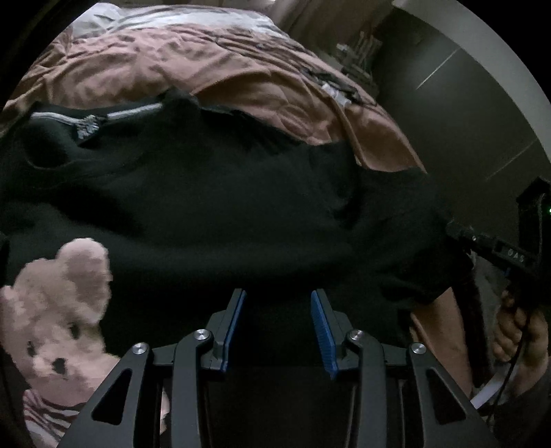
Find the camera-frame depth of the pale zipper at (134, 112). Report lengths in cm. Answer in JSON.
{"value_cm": 13.8}
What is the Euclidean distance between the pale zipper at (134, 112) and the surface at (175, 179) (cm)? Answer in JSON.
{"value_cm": 9.2}
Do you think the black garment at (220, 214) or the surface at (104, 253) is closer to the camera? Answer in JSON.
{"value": "surface at (104, 253)"}
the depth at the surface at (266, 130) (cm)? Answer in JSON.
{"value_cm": 20.3}
